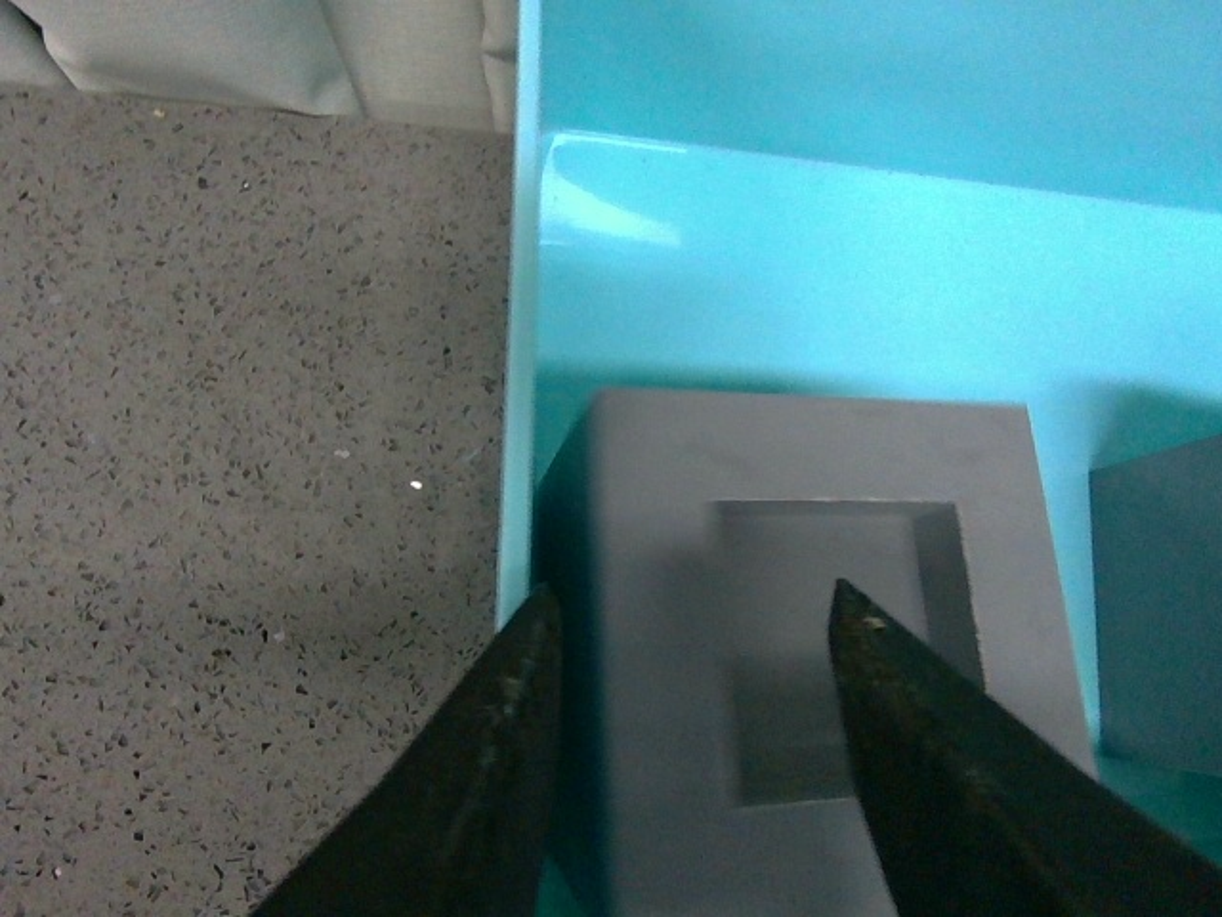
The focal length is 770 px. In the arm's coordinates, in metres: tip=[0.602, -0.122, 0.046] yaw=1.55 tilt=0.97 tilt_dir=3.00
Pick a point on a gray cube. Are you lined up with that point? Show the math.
Gray cube: pixel (1156, 505)
Where the gripper would land if it went straight down: (649, 640)
Error right in the image ≈ 0.163 m
Error up in the image ≈ 0.058 m
Image right, in the arm's axes = (cos(yaw), sin(yaw)) = (cos(1.55), sin(1.55)) = (0.021, 1.000)
Image up, in the arm's axes = (-sin(yaw), cos(yaw)) = (-1.000, 0.021)
Move = error right × image right + error up × image up = 0.163 × (0.021, 1.000) + 0.058 × (-1.000, 0.021) = (-0.055, 0.164) m
Goal = tip + move = (0.602, -0.122) + (-0.055, 0.164) = (0.547, 0.042) m
Length of the move = √((-0.055)² + 0.164²) = 0.173 m
Lined up (within 0.02 m)? 0.173 ≥ 0.02, so no
